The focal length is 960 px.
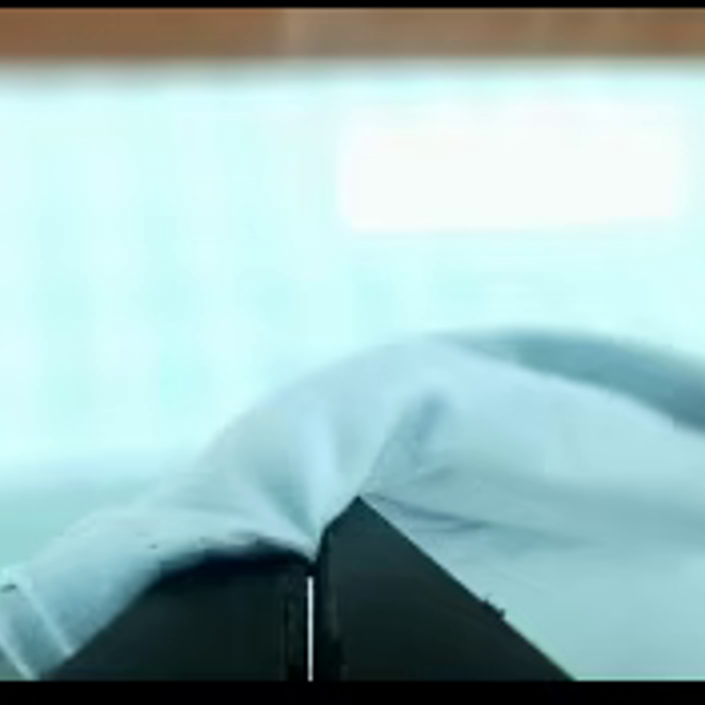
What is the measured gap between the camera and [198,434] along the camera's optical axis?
25.93 inches

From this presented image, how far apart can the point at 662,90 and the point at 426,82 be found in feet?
0.78

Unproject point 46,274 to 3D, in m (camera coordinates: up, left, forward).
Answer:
(0.057, 0.223, 0.695)

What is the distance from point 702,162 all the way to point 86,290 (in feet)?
1.86

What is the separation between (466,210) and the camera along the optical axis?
2.655 feet

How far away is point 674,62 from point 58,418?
682 millimetres

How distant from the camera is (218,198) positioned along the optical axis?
2.503ft

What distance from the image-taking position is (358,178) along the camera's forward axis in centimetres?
80.3

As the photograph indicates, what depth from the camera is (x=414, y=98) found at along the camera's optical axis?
2.822ft

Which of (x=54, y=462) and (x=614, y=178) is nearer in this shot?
(x=54, y=462)

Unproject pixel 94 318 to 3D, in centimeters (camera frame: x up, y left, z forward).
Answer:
(2.4, 18.5, 68.5)

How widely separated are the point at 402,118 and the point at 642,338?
0.28m

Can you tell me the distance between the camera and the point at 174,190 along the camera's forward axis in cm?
75.7

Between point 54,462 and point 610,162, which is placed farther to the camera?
point 610,162

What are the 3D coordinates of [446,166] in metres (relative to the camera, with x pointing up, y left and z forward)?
(0.160, -0.081, 0.829)

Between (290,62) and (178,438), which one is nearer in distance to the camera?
(178,438)

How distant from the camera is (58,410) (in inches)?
25.39

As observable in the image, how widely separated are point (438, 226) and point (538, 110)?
0.585ft

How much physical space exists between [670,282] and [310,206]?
0.31 metres

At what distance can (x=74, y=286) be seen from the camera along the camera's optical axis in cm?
69.5

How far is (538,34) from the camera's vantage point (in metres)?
0.92
